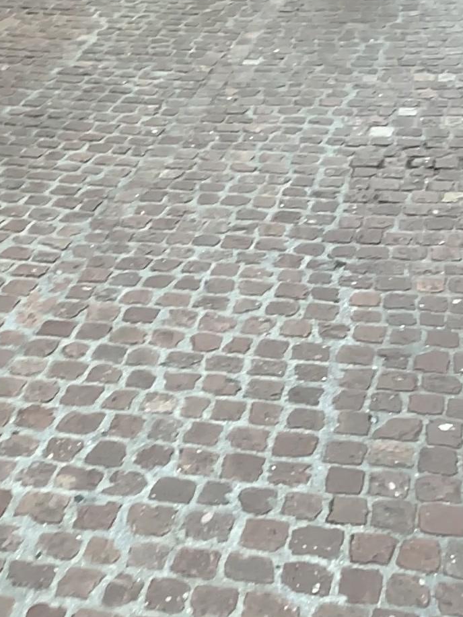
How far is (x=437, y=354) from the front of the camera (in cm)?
283

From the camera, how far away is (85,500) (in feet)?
7.76

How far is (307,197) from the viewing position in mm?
3742

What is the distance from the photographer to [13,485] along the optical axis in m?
2.42

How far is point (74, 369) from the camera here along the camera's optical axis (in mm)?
2837

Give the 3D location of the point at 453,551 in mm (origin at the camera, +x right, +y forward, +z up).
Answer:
(450, 2181, -492)

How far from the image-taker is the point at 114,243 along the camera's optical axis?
11.5 feet

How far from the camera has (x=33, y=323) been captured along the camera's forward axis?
10.0ft

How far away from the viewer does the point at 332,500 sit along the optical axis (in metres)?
2.33

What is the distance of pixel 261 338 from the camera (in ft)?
9.62
